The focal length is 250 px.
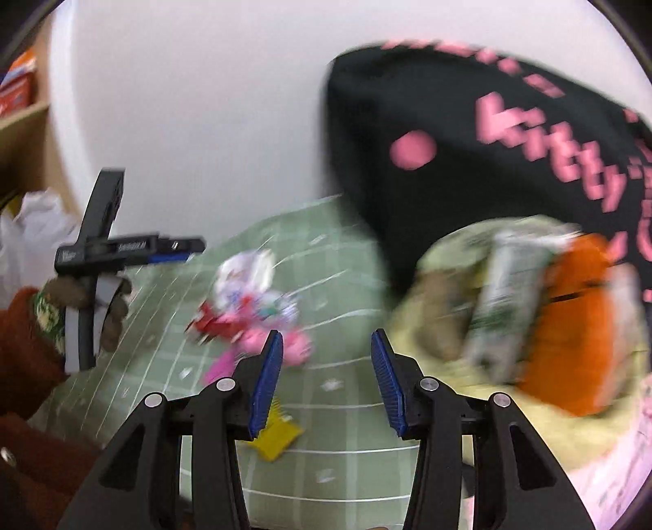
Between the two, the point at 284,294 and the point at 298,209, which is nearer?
the point at 284,294

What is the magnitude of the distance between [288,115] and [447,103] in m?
0.21

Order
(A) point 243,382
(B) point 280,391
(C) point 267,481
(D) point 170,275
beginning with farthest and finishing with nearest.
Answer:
(D) point 170,275 → (B) point 280,391 → (C) point 267,481 → (A) point 243,382

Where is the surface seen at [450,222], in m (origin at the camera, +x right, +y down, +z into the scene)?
(0.132, -0.054, 0.241)

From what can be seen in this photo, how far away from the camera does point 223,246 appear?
44.5cm

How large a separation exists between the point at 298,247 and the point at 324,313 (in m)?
0.11

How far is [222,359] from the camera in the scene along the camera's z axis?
28.3 centimetres

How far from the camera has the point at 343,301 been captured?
0.28 m

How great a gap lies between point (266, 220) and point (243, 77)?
235 millimetres

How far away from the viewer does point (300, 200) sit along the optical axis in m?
0.39

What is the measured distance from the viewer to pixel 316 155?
34.3 cm

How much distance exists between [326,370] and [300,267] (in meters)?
0.14

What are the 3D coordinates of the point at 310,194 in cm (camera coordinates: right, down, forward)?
(-2.4, -12.5, 38.3)

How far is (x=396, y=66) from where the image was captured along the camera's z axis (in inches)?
8.37

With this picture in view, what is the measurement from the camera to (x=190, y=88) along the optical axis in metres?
0.26

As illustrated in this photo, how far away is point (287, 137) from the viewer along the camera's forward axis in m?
0.32

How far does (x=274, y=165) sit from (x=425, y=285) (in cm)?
29.0

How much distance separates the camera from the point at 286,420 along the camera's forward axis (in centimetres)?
20.3

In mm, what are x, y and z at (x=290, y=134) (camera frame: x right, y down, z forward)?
(-50, -201, 322)

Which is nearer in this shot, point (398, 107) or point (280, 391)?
point (398, 107)

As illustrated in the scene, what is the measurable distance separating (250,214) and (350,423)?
13.72 inches

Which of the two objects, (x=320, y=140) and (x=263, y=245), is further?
(x=263, y=245)

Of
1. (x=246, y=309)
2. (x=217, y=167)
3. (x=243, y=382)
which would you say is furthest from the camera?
(x=217, y=167)
